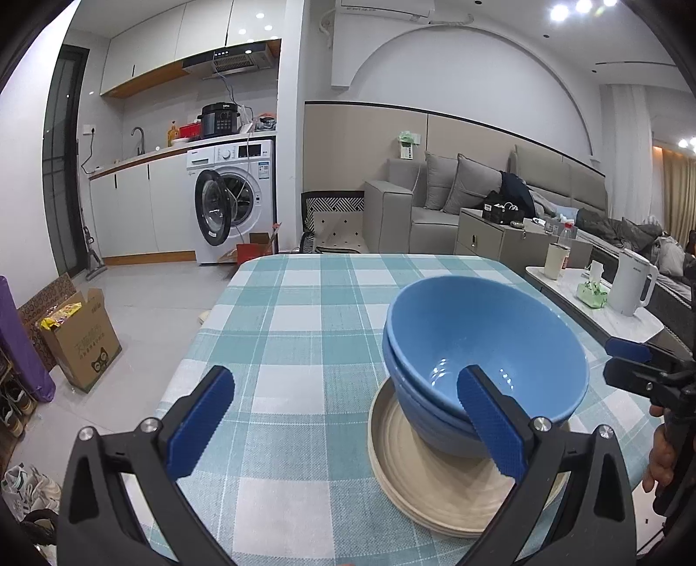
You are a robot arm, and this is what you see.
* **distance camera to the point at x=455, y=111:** 184cm
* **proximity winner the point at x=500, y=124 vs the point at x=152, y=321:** The point at x=152, y=321
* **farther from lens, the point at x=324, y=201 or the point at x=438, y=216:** The point at x=324, y=201
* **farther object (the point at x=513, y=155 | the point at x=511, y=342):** The point at x=513, y=155
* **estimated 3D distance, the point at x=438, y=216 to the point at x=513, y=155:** 127cm
